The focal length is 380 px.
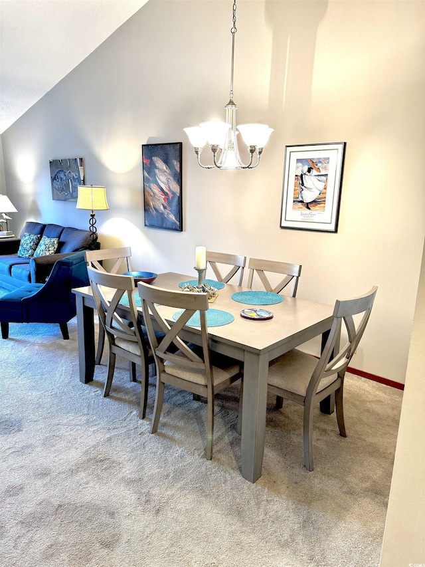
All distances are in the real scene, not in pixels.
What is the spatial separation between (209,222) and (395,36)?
2.12 m

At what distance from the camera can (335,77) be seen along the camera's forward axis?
2.85 m

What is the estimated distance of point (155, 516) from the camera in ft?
5.59

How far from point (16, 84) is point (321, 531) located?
6.13 m

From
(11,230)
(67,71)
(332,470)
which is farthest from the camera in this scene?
(11,230)

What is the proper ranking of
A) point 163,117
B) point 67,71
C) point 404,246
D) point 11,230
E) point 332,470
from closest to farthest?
point 332,470
point 404,246
point 163,117
point 67,71
point 11,230

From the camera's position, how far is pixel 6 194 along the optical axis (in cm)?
685

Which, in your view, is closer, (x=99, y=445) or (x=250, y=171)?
(x=99, y=445)

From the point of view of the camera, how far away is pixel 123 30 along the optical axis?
14.1 ft

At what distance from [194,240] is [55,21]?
9.26ft

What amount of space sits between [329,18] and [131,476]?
3341 millimetres

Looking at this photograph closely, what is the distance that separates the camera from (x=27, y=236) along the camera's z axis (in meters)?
5.62

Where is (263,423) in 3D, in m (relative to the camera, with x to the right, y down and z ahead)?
(0.26, 0.71, 1.92)

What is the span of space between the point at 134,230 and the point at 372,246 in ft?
9.53

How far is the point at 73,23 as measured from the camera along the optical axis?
419cm

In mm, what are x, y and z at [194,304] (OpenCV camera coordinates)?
(-88, 99, 1815)

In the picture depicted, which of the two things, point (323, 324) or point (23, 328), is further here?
point (23, 328)

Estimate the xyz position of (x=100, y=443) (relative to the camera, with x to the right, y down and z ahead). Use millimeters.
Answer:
(-653, 930, 2195)

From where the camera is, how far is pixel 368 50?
2.68 m

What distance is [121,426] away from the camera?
2.35 meters

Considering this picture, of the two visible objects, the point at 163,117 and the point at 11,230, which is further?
the point at 11,230

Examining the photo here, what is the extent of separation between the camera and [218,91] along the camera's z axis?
357 cm

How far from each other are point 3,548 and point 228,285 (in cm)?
204
